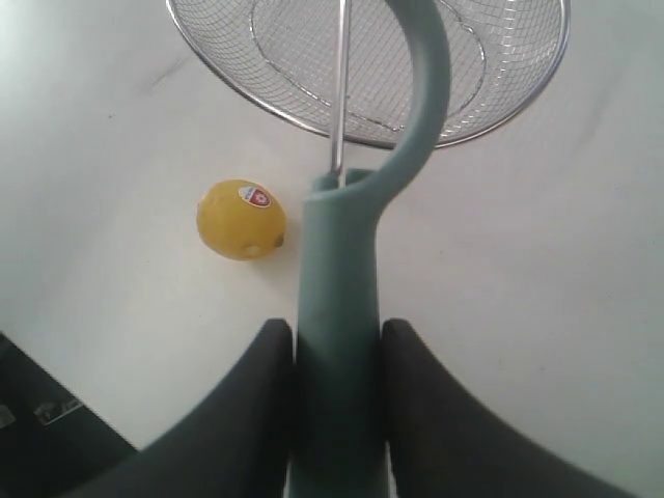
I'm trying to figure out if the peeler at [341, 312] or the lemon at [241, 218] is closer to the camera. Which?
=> the peeler
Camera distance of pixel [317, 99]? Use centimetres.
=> 41.4 cm
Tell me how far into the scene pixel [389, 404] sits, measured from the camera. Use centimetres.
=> 8.2 cm
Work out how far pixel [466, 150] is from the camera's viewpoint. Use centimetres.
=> 38.5 cm
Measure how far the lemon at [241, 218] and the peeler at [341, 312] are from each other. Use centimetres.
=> 23.6 cm
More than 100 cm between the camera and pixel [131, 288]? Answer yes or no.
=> no
